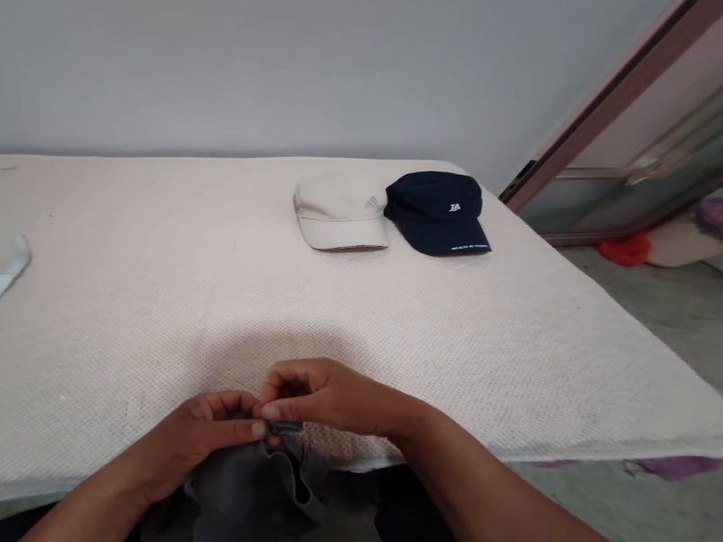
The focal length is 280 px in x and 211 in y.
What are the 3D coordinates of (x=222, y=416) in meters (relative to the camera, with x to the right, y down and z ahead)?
(-0.118, 0.169, 0.211)

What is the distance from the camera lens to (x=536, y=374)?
0.40m

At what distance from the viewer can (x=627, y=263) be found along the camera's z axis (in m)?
1.45

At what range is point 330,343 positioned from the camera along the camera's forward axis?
0.35m

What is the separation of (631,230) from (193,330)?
5.483ft

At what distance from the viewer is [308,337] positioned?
0.35 meters

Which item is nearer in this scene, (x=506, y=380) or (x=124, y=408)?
(x=124, y=408)

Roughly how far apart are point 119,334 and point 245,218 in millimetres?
337

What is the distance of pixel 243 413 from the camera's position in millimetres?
222

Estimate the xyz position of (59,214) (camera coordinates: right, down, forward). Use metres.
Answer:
(-0.544, -0.143, 0.411)

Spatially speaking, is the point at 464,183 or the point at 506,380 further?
the point at 464,183

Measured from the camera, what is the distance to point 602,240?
1.46 metres

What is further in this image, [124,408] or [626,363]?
[626,363]

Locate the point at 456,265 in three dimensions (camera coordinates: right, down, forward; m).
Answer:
(0.148, -0.009, 0.531)

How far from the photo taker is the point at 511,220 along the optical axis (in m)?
0.69

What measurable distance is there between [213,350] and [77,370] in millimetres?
153

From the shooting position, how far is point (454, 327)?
42.2cm

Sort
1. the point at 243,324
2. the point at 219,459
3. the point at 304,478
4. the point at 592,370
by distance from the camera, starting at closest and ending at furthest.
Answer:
the point at 219,459, the point at 304,478, the point at 243,324, the point at 592,370

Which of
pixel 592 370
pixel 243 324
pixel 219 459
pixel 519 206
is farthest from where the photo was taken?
pixel 519 206

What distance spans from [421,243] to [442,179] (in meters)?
0.18

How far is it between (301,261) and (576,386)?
41.0 cm

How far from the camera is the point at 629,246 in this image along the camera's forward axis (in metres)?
1.44

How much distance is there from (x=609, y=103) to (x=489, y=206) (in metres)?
0.46
